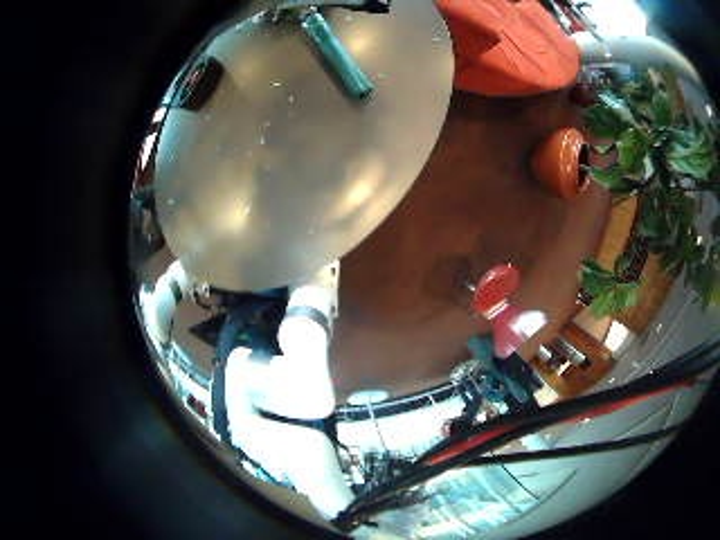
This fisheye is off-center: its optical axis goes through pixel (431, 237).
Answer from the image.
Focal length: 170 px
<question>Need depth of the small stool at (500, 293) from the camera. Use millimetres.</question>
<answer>1263 millimetres</answer>
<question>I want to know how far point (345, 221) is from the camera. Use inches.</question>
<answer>11.8 inches</answer>
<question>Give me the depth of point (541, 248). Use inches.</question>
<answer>81.9 inches</answer>
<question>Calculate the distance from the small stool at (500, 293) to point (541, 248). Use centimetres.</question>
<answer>129.0 centimetres</answer>
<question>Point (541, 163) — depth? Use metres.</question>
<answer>1.238 metres</answer>
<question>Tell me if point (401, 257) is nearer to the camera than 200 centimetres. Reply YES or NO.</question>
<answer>YES</answer>
